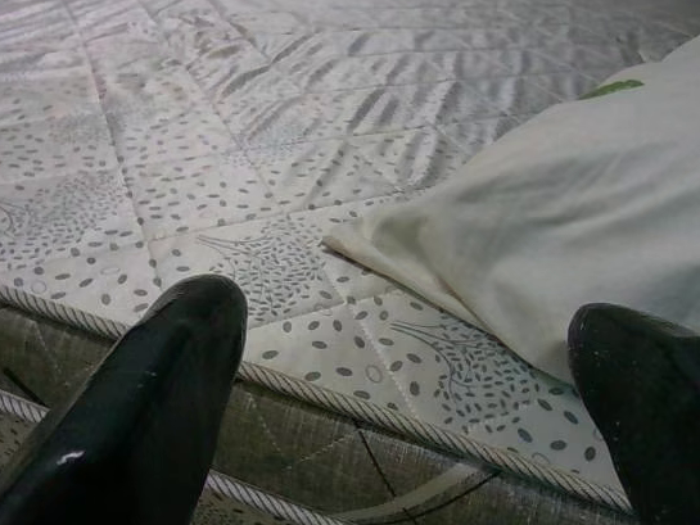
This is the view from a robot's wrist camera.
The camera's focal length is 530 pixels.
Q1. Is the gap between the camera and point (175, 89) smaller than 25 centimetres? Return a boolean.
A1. False

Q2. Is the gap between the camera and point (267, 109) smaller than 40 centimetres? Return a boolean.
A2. False

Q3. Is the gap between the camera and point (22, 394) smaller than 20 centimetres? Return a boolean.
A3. False

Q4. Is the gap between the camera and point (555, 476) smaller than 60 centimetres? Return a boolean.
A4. True

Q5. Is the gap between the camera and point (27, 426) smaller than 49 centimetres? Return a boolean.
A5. True

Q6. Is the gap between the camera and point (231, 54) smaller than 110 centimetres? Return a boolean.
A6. True

